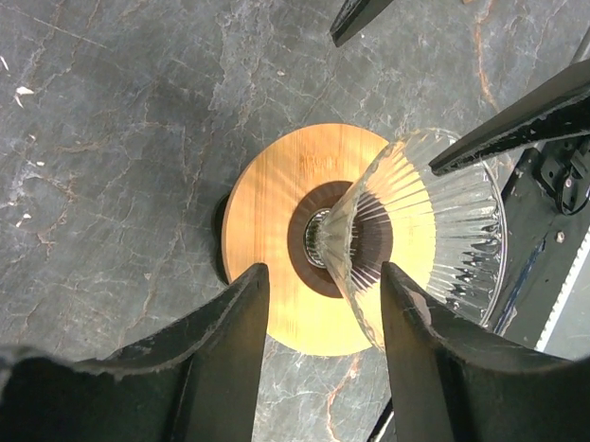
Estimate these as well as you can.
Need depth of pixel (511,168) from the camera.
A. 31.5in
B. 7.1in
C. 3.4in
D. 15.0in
D.
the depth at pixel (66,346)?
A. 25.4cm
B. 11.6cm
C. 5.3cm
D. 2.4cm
A.
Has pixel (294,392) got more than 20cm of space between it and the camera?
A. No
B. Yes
B.
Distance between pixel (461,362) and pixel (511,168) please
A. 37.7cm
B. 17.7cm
A.
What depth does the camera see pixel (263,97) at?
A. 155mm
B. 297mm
B.
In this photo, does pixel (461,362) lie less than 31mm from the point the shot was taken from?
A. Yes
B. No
B.
